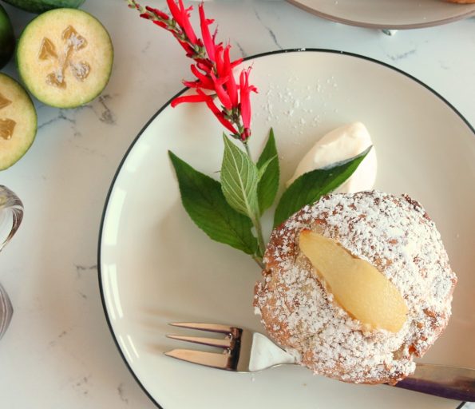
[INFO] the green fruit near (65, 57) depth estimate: 17.0 inches
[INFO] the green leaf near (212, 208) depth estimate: 16.6 inches
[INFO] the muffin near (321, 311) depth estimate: 14.3 inches
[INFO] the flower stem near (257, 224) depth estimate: 16.2 inches
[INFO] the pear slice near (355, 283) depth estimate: 13.9 inches
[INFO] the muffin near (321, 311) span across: 3.1 inches
